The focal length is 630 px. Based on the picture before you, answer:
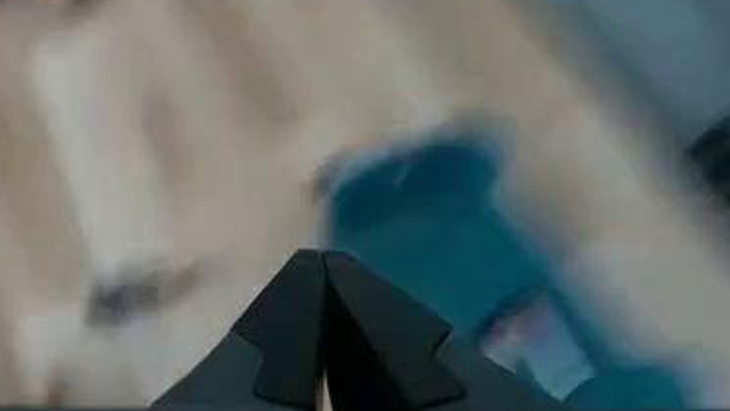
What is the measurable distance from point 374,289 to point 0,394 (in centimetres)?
22.7

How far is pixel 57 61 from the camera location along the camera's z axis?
1.058 feet

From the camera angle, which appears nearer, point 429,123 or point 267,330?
point 267,330

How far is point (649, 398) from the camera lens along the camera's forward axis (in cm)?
32.7

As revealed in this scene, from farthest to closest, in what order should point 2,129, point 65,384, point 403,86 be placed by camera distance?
point 403,86 → point 2,129 → point 65,384

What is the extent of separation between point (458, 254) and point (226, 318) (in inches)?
4.81

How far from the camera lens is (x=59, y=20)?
0.335 metres

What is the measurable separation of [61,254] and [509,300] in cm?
21.8

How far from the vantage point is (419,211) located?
0.333 m

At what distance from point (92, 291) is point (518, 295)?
20.7cm

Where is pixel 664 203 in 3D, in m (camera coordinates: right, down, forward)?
(0.168, -0.002, 0.388)

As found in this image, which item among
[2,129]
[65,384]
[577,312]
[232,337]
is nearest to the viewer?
[232,337]

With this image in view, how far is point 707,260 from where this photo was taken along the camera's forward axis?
14.82 inches

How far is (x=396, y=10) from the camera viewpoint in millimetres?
405

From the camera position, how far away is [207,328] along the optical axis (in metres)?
0.282

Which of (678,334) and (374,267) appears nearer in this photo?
(374,267)

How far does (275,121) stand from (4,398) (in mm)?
188

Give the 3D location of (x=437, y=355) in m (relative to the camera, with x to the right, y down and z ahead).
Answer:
(0.007, 0.016, 0.071)

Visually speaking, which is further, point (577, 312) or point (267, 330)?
point (577, 312)

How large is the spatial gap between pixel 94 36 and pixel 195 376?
326 mm

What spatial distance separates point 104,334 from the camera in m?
0.267

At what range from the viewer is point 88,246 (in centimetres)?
28.2

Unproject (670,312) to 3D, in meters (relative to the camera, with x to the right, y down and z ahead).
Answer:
(0.155, 0.054, 0.353)
